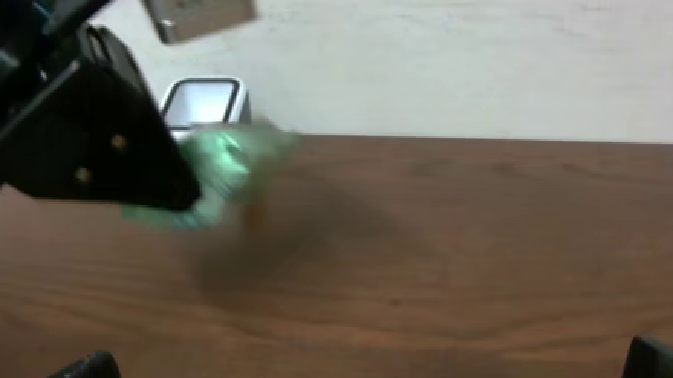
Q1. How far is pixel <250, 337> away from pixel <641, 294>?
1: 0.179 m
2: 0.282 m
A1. 2

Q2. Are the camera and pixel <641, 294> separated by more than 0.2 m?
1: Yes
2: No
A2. 1

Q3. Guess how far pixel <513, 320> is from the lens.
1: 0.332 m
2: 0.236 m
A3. 1

